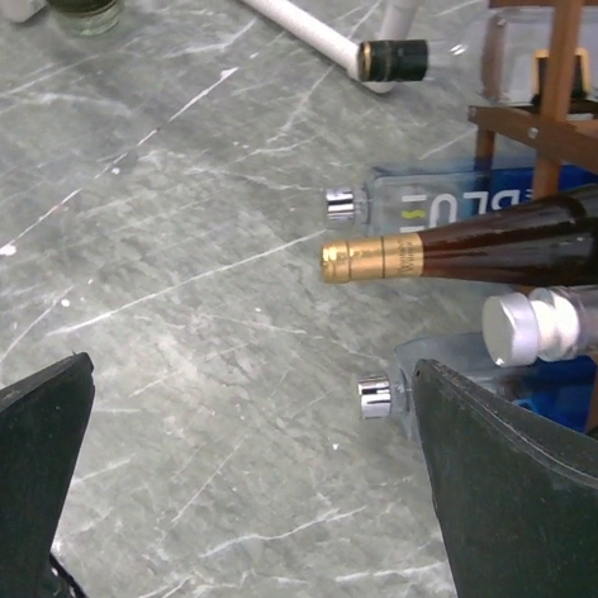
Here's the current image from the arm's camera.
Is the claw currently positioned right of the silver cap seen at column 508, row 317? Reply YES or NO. NO
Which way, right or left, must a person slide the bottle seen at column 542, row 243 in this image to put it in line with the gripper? Left
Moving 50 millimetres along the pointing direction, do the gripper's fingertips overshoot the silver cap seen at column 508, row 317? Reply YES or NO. NO
